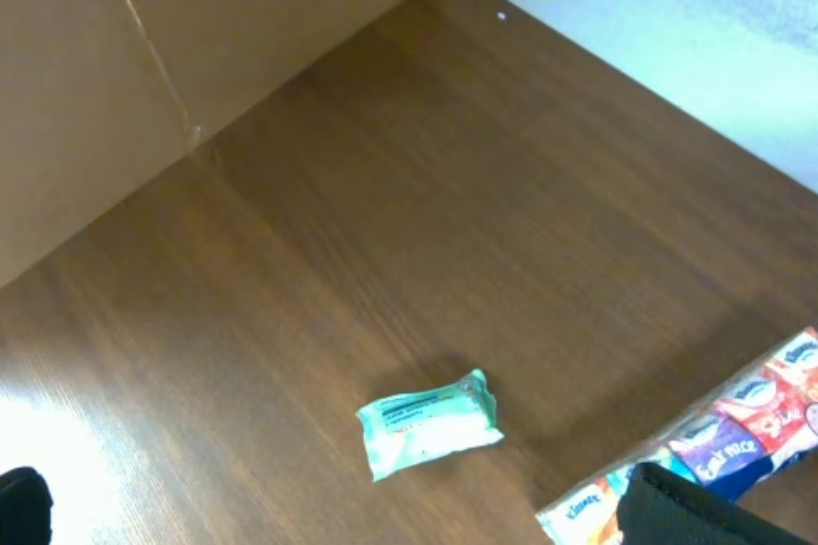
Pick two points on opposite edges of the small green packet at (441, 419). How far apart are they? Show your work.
True span ≈ 11.5 cm
Opposite edges: (366, 444), (496, 402)
Span in pixels = √((496 - 366)² + (444 - 402)²) = 137 px
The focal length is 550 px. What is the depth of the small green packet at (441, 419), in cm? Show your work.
Depth = focal length · true span / span in pixels = 550 · 11.5 / 137 = 46.2 cm
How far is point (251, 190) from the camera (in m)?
0.615
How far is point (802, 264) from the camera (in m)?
0.514
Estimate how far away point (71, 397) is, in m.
0.539
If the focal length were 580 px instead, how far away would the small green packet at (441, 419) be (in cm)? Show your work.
Depth = focal length · true span / span in pixels = 580 · 11.5 / 137 = 48.7 cm
